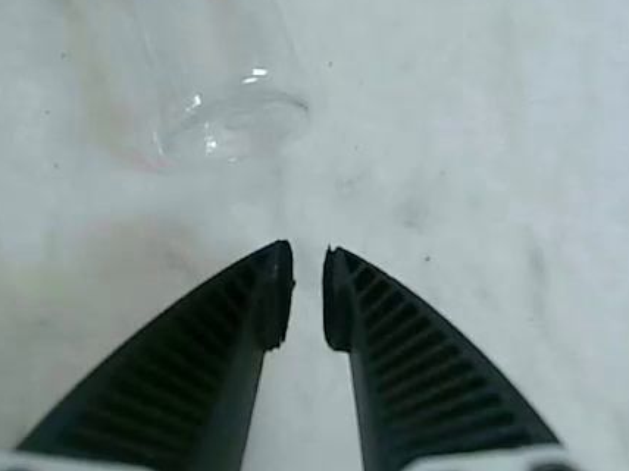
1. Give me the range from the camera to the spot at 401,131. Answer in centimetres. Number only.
18.4
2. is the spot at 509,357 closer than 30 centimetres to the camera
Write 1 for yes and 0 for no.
1
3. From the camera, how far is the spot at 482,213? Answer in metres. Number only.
0.180
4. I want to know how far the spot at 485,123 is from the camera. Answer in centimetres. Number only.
18.8
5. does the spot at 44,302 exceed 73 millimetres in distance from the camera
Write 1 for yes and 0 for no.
1
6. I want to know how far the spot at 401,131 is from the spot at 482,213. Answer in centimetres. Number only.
3.2
